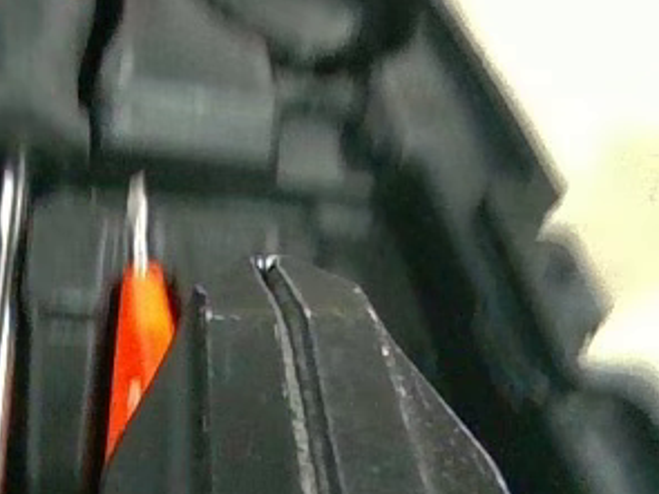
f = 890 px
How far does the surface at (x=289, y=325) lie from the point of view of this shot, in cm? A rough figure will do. 7 cm
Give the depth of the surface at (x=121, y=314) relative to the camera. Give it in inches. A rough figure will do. 5 in
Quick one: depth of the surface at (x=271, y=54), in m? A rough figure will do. 0.18 m
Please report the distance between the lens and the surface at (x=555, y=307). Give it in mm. 148 mm
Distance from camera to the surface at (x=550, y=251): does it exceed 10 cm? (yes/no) yes
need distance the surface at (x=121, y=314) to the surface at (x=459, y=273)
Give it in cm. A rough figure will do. 6 cm
